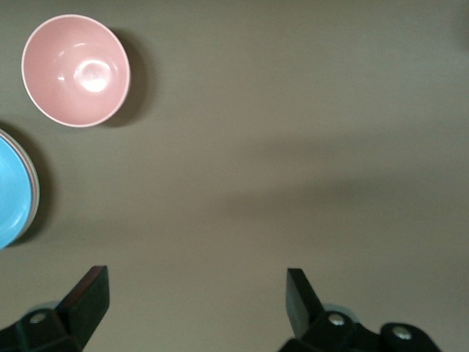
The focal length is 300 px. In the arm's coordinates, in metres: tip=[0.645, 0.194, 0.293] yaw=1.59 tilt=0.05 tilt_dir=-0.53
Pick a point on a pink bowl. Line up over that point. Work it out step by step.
Pink bowl: pixel (74, 59)
Spot straight below the gripper: (215, 174)
Offset right in the image ≈ -0.191 m
Offset up in the image ≈ 0.165 m
Image right, in the arm's axes = (cos(yaw), sin(yaw)) = (cos(1.59), sin(1.59)) = (-0.019, 1.000)
Image up, in the arm's axes = (-sin(yaw), cos(yaw)) = (-1.000, -0.019)
Move = offset right × image right + offset up × image up = -0.191 × (-0.019, 1.000) + 0.165 × (-1.000, -0.019) = (-0.161, -0.194) m
Target = tip + move = (0.645, 0.194) + (-0.161, -0.194) = (0.484, 0.000) m
Distance to move = √((-0.161)² + (-0.194)²) = 0.252 m
Lined up before the move (within 0.02 m)? 0.252 ≥ 0.02, so no
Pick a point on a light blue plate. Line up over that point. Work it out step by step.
Light blue plate: pixel (0, 185)
Spot straight below the gripper: (215, 174)
Offset right in the image ≈ -0.319 m
Offset up in the image ≈ -0.011 m
Image right, in the arm's axes = (cos(yaw), sin(yaw)) = (cos(1.59), sin(1.59)) = (-0.019, 1.000)
Image up, in the arm's axes = (-sin(yaw), cos(yaw)) = (-1.000, -0.019)
Move = offset right × image right + offset up × image up = -0.319 × (-0.019, 1.000) + (-0.011) × (-1.000, -0.019) = (0.017, -0.319) m
Target = tip + move = (0.645, 0.194) + (0.017, -0.319) = (0.662, -0.125) m
Distance to move = √(0.017² + (-0.319)²) = 0.319 m
Lined up before the move (within 0.02 m)? 0.319 ≥ 0.02, so no
